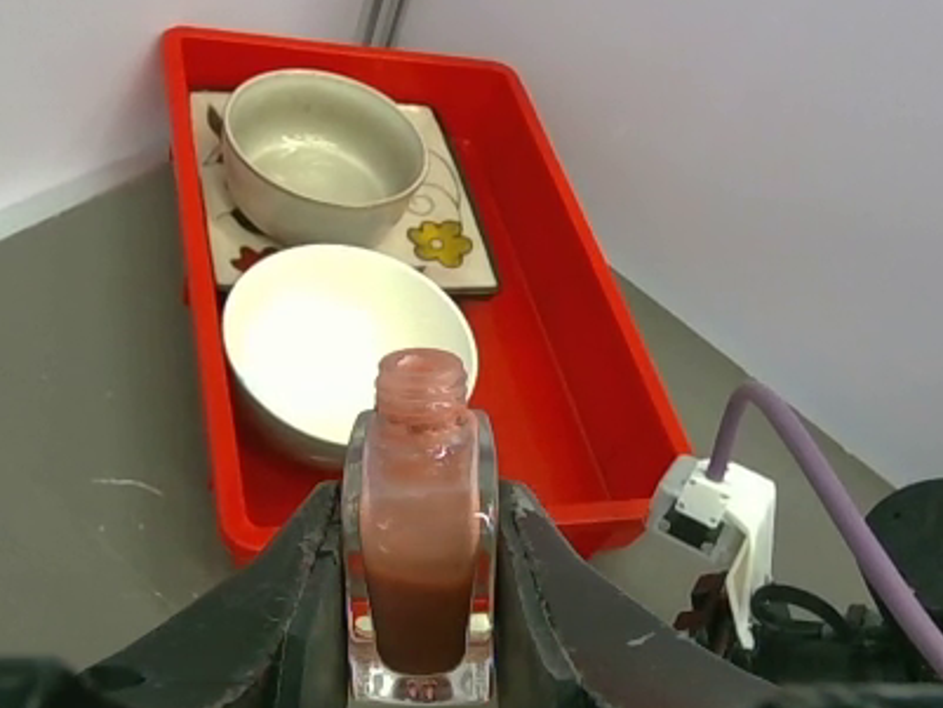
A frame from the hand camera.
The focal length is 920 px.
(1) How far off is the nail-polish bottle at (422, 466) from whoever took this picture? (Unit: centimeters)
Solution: The camera is 11.7 cm from the nail-polish bottle at (422, 466).
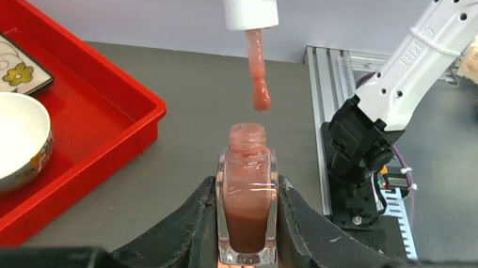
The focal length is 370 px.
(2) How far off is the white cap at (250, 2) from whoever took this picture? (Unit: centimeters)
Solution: The camera is 10.3 cm from the white cap at (250, 2).
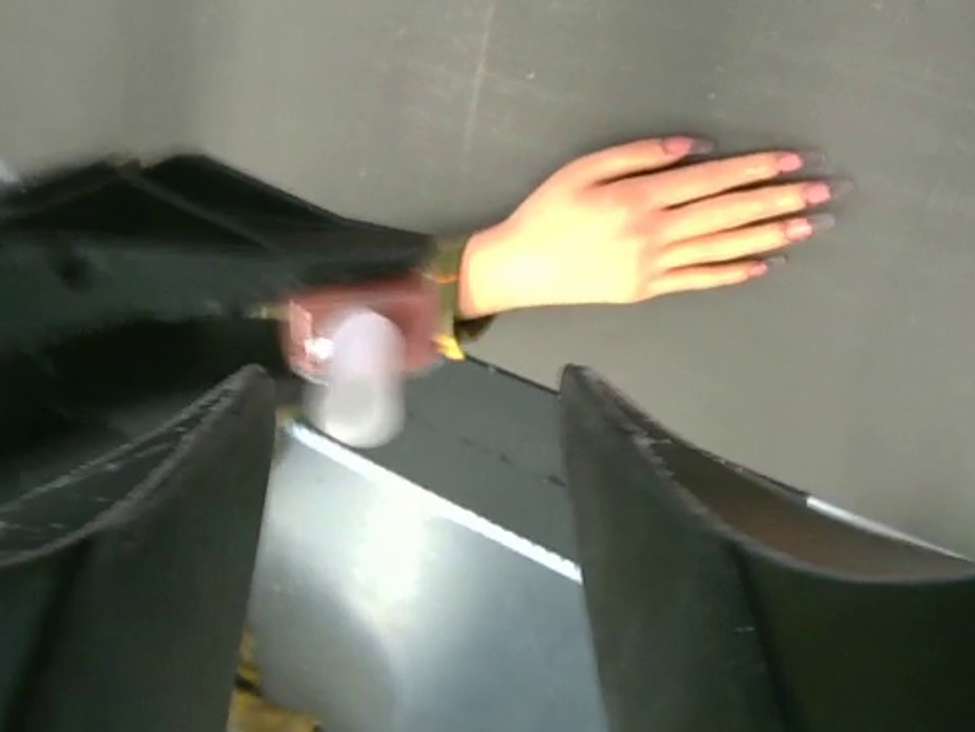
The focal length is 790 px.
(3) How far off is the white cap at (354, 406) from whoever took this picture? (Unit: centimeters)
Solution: The camera is 16.1 cm from the white cap at (354, 406).
